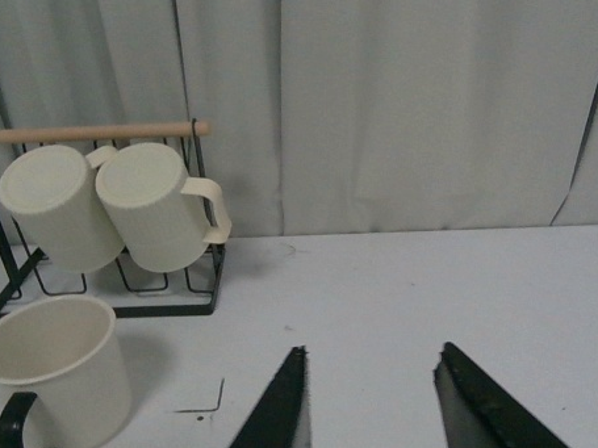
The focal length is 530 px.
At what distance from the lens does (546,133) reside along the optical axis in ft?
1.840

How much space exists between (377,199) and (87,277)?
336 mm

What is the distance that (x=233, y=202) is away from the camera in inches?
24.13

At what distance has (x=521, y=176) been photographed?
0.597 meters

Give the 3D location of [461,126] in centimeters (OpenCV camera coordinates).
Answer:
(17.4, -10.4, 55.7)

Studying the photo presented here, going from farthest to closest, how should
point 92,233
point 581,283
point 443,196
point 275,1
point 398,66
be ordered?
point 443,196 > point 581,283 > point 398,66 > point 275,1 > point 92,233

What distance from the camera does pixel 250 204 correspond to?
61.5 cm

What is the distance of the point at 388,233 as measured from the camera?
0.654 m

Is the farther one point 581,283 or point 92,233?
point 581,283

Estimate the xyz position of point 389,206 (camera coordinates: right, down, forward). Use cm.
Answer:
(10.8, -2.0, 62.5)

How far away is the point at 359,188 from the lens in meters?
0.605

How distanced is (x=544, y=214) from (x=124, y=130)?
0.492 m

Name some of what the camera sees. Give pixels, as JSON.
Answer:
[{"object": "cup", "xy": [55, 369]}]

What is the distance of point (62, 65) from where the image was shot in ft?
1.680

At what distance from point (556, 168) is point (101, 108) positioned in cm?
50.3

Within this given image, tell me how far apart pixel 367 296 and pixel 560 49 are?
12.16 inches

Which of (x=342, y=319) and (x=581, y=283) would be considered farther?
(x=581, y=283)

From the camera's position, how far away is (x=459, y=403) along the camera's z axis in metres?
0.084
